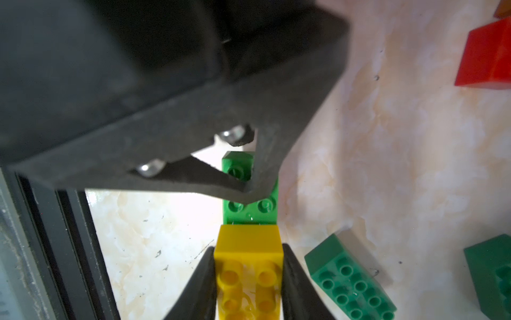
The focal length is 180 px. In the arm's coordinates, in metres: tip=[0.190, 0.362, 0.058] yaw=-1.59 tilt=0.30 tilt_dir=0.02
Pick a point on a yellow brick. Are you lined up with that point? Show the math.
Yellow brick: at (248, 239)
Going straight down, the gripper lands at: (251, 258)
Error right in the image ≈ -0.001 m
Error up in the image ≈ 0.014 m
Image right, in the arm's axes = (cos(yaw), sin(yaw)) = (cos(-1.59), sin(-1.59)) = (-0.019, -1.000)
Image up, in the arm's axes = (-sin(yaw), cos(yaw)) = (1.000, -0.019)
Move = error right × image right + error up × image up = -0.001 × (-0.019, -1.000) + 0.014 × (1.000, -0.019) = (0.014, 0.001) m
Goal = tip + move = (0.190, 0.362) + (0.014, 0.001) = (0.204, 0.363) m
Length of the move = √(0.014² + 0.001²) = 0.014 m
Lined up (within 0.02 m)? 0.014 < 0.02, so yes
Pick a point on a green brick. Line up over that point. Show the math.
Green brick: at (248, 213)
Going straight down, the gripper lands at: (251, 258)
Error right in the image ≈ -0.002 m
Error up in the image ≈ 0.020 m
Image right, in the arm's axes = (cos(yaw), sin(yaw)) = (cos(-1.59), sin(-1.59)) = (-0.019, -1.000)
Image up, in the arm's axes = (-sin(yaw), cos(yaw)) = (1.000, -0.019)
Move = error right × image right + error up × image up = -0.002 × (-0.019, -1.000) + 0.020 × (1.000, -0.019) = (0.020, 0.002) m
Goal = tip + move = (0.190, 0.362) + (0.020, 0.002) = (0.210, 0.364) m
Length of the move = √(0.020² + 0.002²) = 0.02010 m
Already lined up (within 0.02 m)? 0.02010 ≥ 0.02, so no
